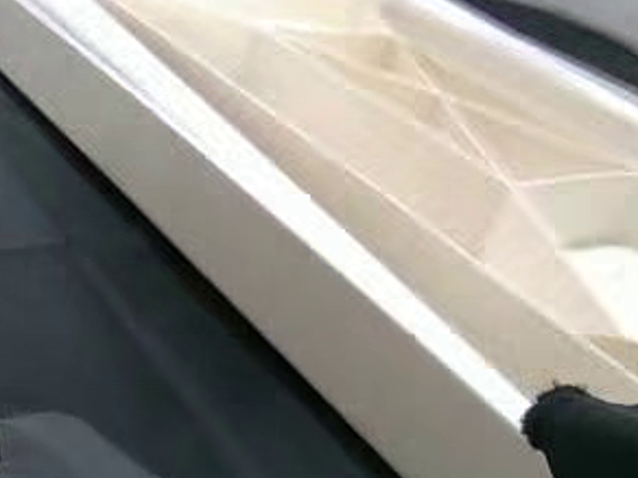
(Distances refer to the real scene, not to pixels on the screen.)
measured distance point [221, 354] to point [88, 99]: 11.6 centimeters
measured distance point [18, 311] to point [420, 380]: 10.1 centimeters
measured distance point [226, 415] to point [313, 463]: 2.3 centimeters
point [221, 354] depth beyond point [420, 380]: 3.2 centimeters
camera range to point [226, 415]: 20.6 centimeters
